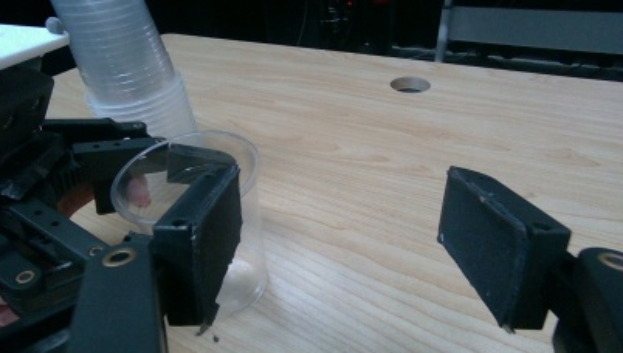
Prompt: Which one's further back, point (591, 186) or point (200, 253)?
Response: Point (591, 186).

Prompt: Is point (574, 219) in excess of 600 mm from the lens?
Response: No.

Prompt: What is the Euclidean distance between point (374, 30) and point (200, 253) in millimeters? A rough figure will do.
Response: Roughly 2102 mm.

